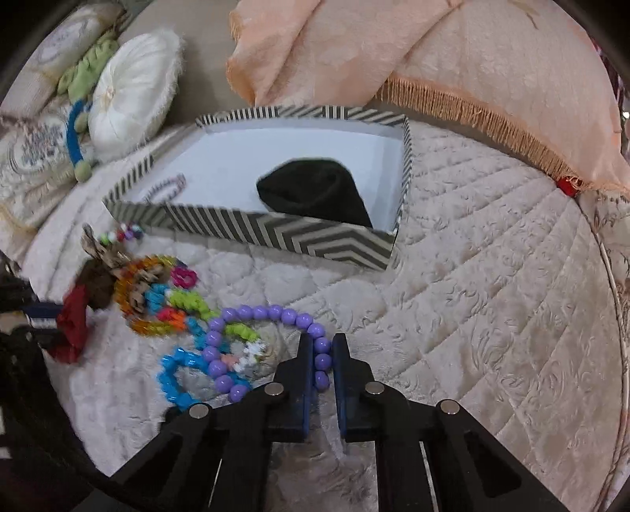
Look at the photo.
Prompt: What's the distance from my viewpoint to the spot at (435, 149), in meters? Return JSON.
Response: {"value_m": 0.255}

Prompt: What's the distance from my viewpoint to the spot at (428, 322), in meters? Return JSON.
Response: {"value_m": 0.134}

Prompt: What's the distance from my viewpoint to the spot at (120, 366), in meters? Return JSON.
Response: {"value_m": 0.123}

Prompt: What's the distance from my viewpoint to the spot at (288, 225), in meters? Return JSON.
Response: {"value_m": 0.144}

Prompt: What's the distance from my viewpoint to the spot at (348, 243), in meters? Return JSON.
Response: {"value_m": 0.142}

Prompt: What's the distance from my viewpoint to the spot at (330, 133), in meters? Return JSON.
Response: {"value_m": 0.279}

